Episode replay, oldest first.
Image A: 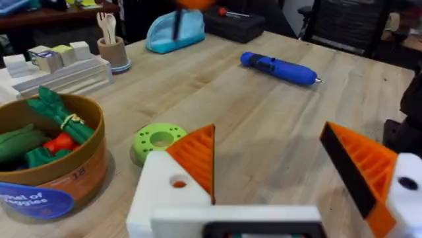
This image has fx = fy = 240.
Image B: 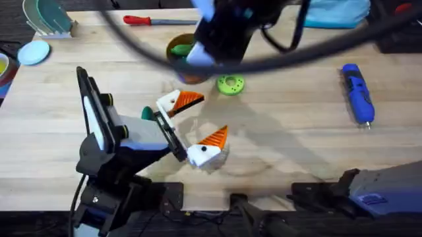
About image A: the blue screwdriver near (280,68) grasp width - 5cm
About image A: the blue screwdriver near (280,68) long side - 22cm
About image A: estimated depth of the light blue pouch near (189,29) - 75cm
